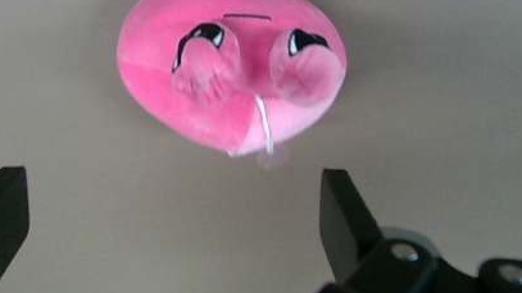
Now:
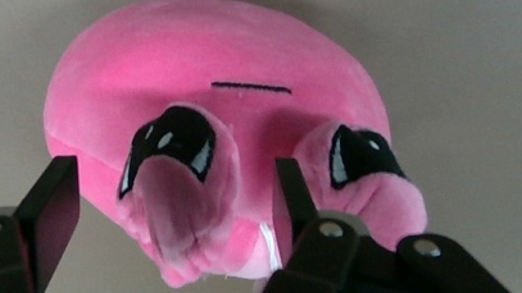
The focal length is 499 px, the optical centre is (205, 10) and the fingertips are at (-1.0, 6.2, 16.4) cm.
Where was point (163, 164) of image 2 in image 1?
[197, 41]
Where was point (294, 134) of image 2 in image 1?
[272, 39]
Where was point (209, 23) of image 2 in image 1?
out of view
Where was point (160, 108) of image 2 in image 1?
[193, 25]
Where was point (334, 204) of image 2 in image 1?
[289, 63]
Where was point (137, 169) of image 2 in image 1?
[183, 49]
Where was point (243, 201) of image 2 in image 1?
[243, 79]
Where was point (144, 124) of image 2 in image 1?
[185, 38]
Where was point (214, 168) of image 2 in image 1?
[224, 43]
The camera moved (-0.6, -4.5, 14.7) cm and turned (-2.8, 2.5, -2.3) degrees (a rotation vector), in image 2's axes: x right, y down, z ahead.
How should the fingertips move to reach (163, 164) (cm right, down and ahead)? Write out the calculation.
Same point in image 1: (197, 41)
Lens distortion: small
With the camera's turn undone = (197, 41) rotated by (2.8, -2.5, 2.3) degrees = (174, 16)
Parallax in y = 16 - 164 = -148 px
Pixels from centre = 16 - 10 = 6 px
Depth = (focal length * move down - pixels from centre * move ahead) / parallax = (499 * (-4.5) - 6 * 14.7) / (-148) = (-2245.5 - 88.2) / (-148) = -2333.7 / (-148) = 15.8 cm
Right of the camera = (x - centre x) * depth / focal length = (163 - 205) * 15.8 / 499 = -1.3 cm
Down from the camera = (y - centre y) * depth / focal length = (164 - 10) * 15.8 / 499 = 4.9 cm
From the fingertips = (right, down, depth) - fingertips = (-1.3, 4.9, 15.8) - (-1.0, 6.2, 16.4) = (-0.3, -1.3, -0.6) cm
Would closing now pinch that exact spot? maybe
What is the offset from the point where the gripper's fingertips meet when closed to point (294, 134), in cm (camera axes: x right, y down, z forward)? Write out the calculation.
Same point in image 1: (272, 39)
Lens distortion: small
With the camera's turn undone = (272, 39) rotated by (2.8, -2.5, 2.3) degrees = (249, 17)
Parallax in y = 17 - 134 = -117 px
Pixels from centre = 17 - 10 = 7 px
Depth = (focal length * move down - pixels from centre * move ahead) / parallax = (499 * (-4.5) - 7 * 14.7) / (-117) = (-2245.5 - 102.9) / (-117) = -2348.4 / (-117) = 20.1 cm
Right of the camera = (x - centre x) * depth / focal length = (294 - 205) * 20.1 / 499 = 3.6 cm
Down from the camera = (y - centre y) * depth / focal length = (134 - 10) * 20.1 / 499 = 5.0 cm
From the fingertips = (right, down, depth) - fingertips = (3.6, 5.0, 20.1) - (-1.0, 6.2, 16.4) = (4.6, -1.2, 3.7) cm
Would closing now pinch that exact spot? no
